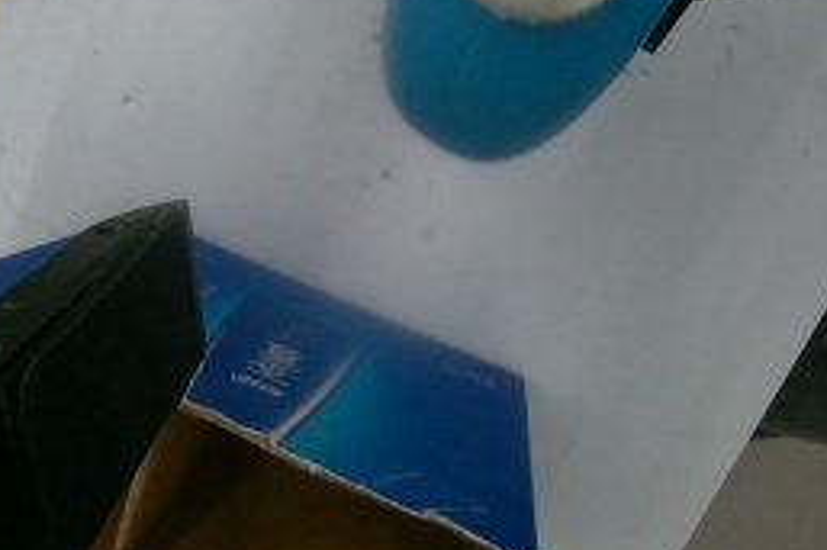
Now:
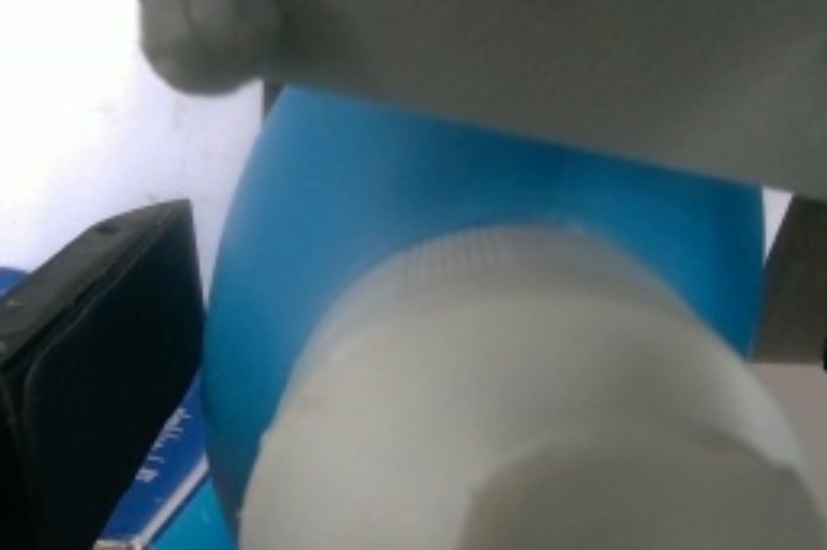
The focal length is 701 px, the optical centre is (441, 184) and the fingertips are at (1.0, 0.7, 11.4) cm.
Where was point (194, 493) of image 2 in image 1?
[323, 403]
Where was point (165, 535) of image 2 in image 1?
[293, 438]
